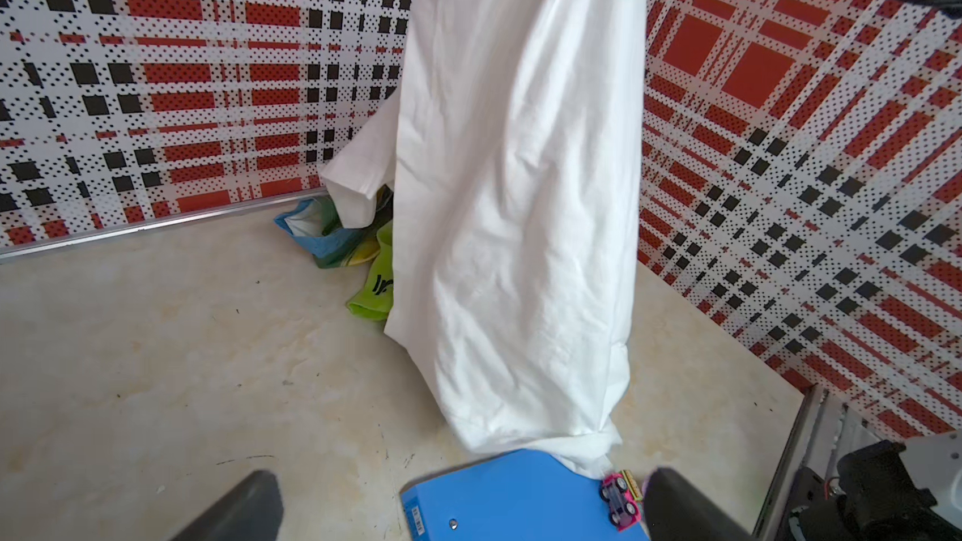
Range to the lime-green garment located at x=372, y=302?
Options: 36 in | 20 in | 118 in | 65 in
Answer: 20 in
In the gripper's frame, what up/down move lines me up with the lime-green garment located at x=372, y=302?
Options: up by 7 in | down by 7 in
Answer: down by 7 in
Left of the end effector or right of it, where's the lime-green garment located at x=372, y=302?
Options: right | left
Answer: left
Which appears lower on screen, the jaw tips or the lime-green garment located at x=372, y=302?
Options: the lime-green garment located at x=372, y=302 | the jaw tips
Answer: the jaw tips
